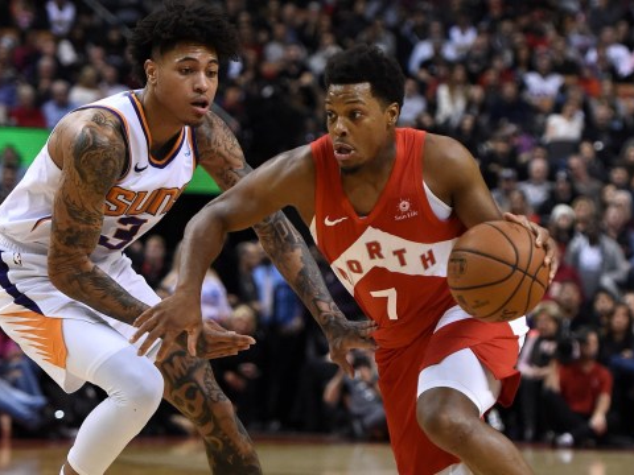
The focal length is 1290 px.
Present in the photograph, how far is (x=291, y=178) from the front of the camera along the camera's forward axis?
5.08m

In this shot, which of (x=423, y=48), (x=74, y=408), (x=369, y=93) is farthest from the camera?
(x=423, y=48)

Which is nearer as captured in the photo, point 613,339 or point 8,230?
point 8,230

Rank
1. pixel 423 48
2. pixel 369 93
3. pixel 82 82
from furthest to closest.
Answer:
pixel 423 48 → pixel 82 82 → pixel 369 93

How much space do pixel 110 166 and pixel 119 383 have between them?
2.87ft

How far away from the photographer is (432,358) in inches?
195

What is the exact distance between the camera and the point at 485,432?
459cm

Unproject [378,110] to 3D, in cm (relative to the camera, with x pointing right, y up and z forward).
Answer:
(24, 50, 503)

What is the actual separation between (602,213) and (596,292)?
1.85m

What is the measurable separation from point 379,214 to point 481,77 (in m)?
12.4

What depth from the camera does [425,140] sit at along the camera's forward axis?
202 inches

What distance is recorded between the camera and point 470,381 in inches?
190

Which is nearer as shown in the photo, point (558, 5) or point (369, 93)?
point (369, 93)

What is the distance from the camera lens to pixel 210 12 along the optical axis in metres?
5.64

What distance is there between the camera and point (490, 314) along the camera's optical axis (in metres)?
4.78

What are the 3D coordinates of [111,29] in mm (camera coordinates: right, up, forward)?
(-2762, 2799, 17508)

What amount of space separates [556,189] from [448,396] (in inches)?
361

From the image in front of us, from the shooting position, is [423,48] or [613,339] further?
[423,48]

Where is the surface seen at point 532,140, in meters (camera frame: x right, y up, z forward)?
(2.62, 1.18, 15.64)

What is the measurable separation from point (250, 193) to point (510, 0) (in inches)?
614

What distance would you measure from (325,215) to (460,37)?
13750mm

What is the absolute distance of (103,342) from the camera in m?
5.25

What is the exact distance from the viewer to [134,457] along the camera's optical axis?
973 centimetres
